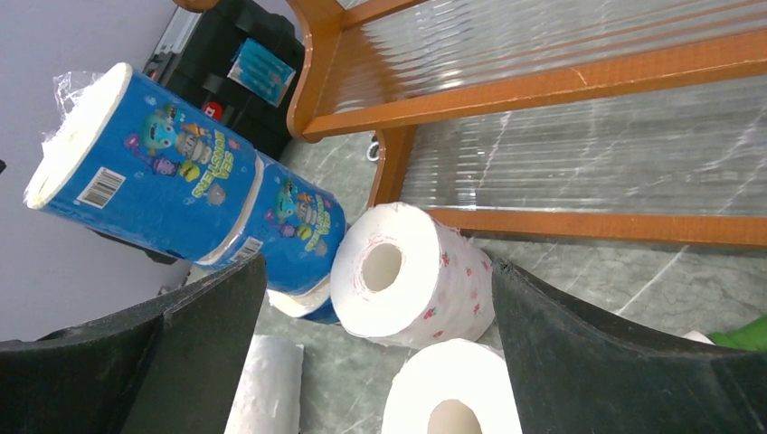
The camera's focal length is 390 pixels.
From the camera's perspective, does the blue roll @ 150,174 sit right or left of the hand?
left

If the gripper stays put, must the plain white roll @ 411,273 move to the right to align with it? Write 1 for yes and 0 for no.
0

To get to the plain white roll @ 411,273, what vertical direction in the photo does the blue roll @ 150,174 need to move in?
down

